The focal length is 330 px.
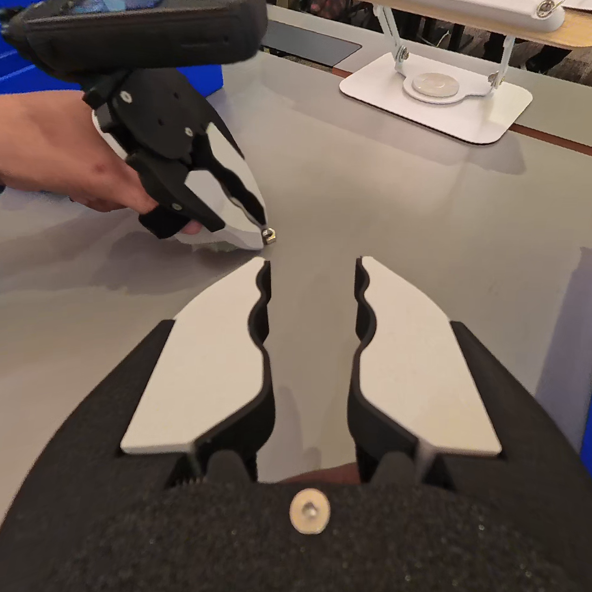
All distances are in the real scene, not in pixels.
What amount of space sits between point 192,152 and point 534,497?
0.261m

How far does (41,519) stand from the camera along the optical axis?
0.181 feet

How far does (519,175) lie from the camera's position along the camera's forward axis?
331 mm

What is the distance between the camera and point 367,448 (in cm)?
7.5

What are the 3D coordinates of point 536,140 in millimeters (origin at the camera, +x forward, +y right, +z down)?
(363, 285, -184)

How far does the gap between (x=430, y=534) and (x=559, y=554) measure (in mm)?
20

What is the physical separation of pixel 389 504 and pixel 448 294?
0.236m

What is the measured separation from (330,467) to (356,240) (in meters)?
0.183

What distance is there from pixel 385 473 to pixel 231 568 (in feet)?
0.091

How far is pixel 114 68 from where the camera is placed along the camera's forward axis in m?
0.166

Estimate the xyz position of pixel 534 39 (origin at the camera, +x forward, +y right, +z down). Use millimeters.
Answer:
(267, 210, -225)

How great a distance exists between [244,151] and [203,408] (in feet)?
1.171

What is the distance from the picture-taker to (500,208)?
12.03 inches

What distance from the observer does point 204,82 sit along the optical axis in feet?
1.389

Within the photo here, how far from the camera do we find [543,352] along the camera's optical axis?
226mm

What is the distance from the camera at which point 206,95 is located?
1.439ft

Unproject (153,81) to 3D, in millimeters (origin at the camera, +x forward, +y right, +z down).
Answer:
(197, -84, -129)

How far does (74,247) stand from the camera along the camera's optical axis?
0.990ft
